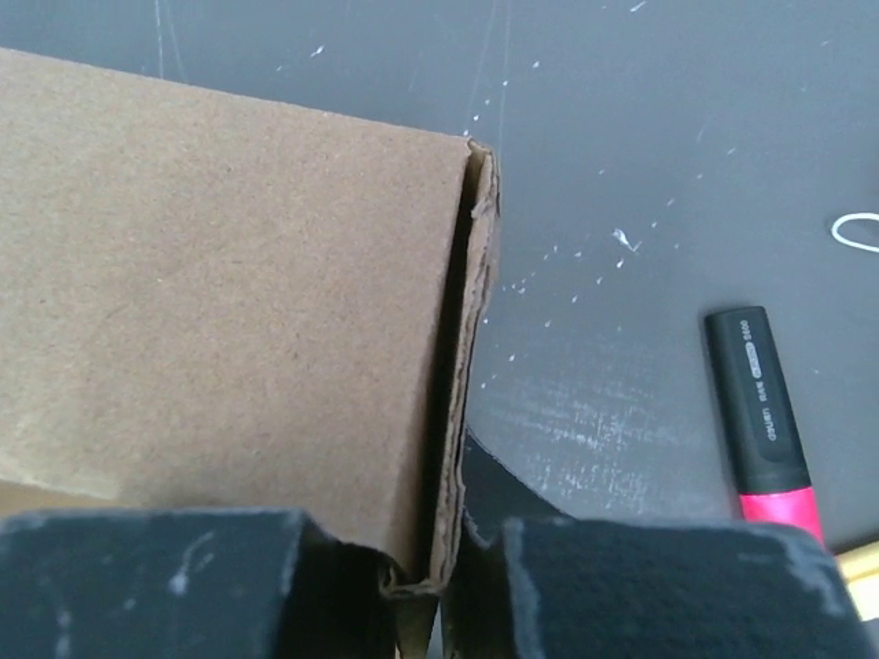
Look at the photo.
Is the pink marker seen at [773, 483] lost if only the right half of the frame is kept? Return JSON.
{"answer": "no"}

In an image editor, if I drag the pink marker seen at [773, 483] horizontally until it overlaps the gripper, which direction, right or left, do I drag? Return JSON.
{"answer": "left"}

